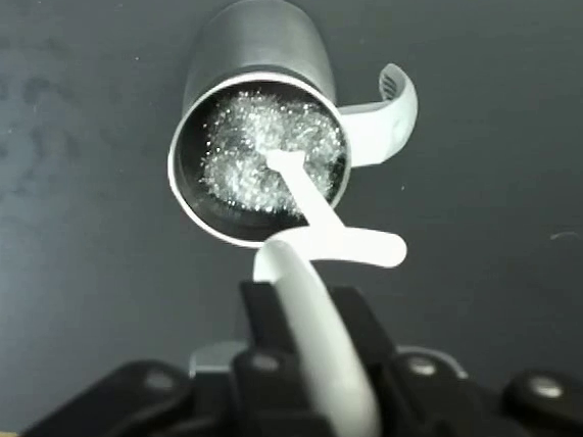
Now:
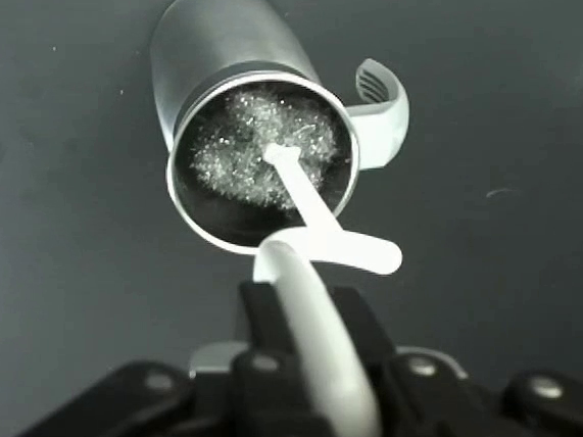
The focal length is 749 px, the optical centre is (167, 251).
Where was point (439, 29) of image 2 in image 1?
[514, 67]
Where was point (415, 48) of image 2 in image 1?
[487, 84]
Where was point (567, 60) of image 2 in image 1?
out of view
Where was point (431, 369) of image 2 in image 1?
on the gripper
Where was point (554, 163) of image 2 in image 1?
out of view
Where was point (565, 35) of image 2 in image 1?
out of view
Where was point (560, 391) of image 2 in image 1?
on the gripper
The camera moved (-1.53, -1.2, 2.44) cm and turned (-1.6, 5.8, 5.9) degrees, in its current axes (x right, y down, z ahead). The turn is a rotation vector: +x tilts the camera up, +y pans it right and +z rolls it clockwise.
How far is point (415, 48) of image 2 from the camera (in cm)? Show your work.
Same point in image 1: (487, 84)
Lens distortion: small
Corrected for the turn = (487, 84) rotated by (1.6, -5.8, -5.9) degrees = (384, 41)
Disparity in x = 384 - 415 = -31 px
Pixels from centre = 384 - 167 = 217 px
Depth = (focal length * move right - pixels from centre * move ahead) / disparity = (749 * (-1.53) - 217 * 2.44) / (-31) = (-1145.97 - 529.48) / (-31) = -1675.45 / (-31) = 54.0 cm
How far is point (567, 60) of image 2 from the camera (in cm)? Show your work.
Same point in image 1: out of view, so can't triangulate
Depth by eye ~ 54.6 cm
